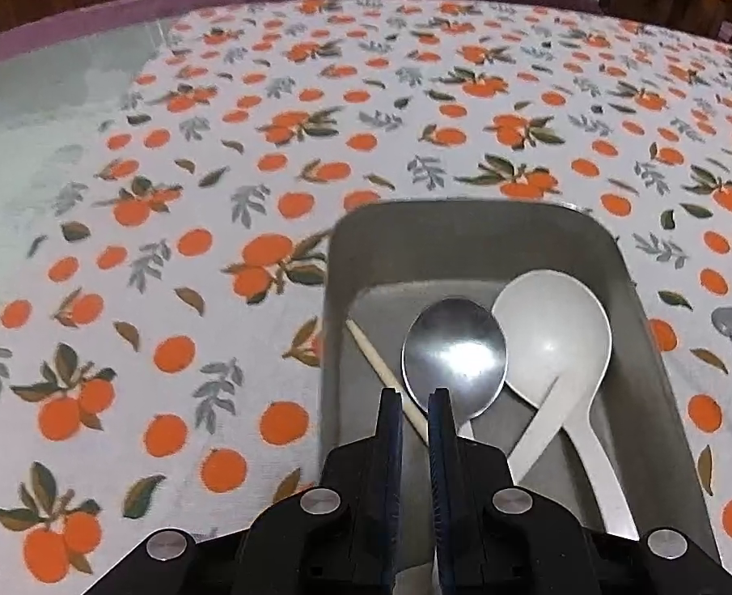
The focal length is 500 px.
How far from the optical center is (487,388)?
0.192m

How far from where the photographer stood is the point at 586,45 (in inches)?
18.30

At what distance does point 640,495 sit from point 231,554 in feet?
0.523

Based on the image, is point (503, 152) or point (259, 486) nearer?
point (259, 486)

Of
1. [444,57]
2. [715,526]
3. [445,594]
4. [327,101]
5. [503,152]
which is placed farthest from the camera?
[444,57]

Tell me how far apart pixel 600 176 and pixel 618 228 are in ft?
0.173

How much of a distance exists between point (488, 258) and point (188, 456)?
0.163m

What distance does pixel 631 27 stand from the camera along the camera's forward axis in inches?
20.57

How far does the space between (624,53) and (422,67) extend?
258 mm

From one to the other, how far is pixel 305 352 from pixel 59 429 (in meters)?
0.129

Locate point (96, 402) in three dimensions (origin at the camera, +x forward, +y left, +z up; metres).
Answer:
(0.210, 0.130, -0.050)

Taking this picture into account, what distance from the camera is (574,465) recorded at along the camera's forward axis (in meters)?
0.183

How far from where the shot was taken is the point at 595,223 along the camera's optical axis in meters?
0.200

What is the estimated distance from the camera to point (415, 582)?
0.157 m

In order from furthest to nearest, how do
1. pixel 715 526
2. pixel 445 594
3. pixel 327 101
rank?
pixel 327 101
pixel 715 526
pixel 445 594

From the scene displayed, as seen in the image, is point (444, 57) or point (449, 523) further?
point (444, 57)

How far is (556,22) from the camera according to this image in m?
0.509

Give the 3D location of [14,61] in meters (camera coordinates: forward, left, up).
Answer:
(0.517, 0.511, 0.323)

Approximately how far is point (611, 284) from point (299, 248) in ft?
0.525

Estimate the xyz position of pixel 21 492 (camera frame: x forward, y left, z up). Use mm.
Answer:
(178, 163, -91)

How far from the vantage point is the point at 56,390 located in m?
0.213

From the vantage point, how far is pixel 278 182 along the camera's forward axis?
0.305 meters

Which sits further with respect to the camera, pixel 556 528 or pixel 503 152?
pixel 503 152
